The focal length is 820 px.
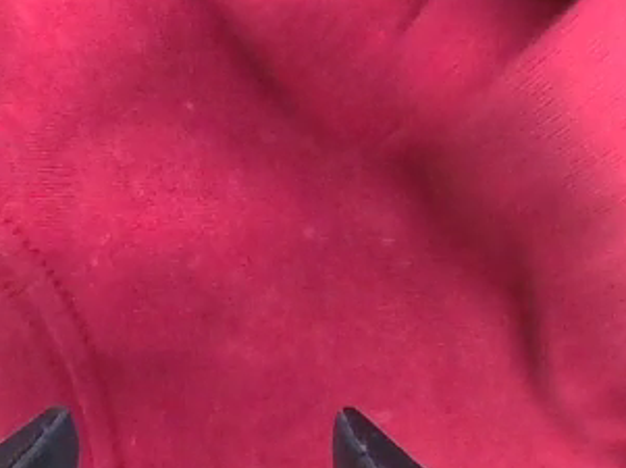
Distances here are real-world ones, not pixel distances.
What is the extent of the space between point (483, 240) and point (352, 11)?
57mm

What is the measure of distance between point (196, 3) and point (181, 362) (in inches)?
2.93

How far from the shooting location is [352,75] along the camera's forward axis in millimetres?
174

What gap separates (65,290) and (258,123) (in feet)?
0.174

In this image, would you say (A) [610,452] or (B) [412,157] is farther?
(A) [610,452]

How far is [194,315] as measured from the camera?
17.4cm

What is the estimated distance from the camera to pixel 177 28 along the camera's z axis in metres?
0.164

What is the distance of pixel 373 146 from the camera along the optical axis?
0.181 meters

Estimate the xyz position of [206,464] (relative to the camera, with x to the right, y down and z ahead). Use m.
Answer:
(-0.024, 0.052, 0.180)

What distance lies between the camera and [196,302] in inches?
6.86

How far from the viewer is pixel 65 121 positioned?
0.159m

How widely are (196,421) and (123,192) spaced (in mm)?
53

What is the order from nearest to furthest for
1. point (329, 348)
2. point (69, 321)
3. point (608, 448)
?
point (69, 321) → point (329, 348) → point (608, 448)

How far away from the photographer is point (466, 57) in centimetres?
17.2

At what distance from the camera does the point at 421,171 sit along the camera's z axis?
0.184 metres

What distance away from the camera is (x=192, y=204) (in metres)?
0.171

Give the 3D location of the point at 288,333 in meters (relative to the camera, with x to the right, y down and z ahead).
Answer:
(-0.006, 0.022, 0.182)

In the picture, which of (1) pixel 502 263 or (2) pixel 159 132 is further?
(1) pixel 502 263

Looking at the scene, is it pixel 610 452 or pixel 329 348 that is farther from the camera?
pixel 610 452

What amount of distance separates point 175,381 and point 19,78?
2.77 inches

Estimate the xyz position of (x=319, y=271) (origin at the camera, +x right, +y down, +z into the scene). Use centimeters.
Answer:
(0.1, 0.9, 18.2)

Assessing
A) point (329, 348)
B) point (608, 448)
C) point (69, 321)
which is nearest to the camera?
point (69, 321)

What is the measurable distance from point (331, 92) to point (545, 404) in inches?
3.71
